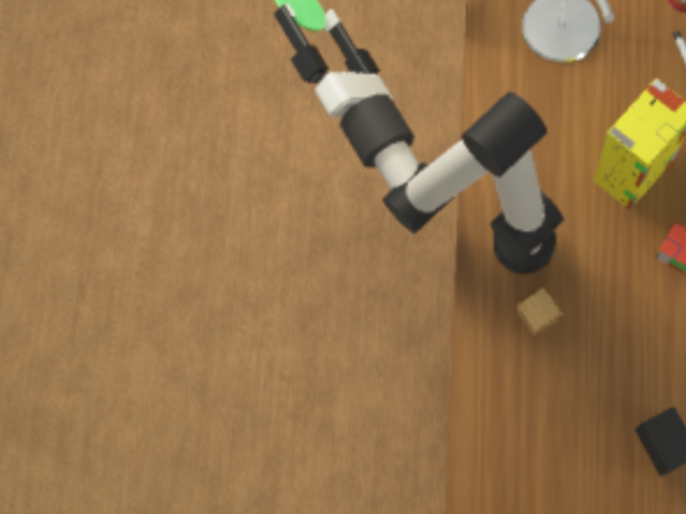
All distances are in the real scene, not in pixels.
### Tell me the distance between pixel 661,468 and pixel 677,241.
0.28 metres

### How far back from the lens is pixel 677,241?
1.43 metres

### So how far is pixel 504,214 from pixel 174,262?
1.07 metres

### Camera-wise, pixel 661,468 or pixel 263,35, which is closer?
pixel 661,468

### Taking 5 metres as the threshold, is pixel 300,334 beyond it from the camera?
no

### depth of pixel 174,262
2.30 metres

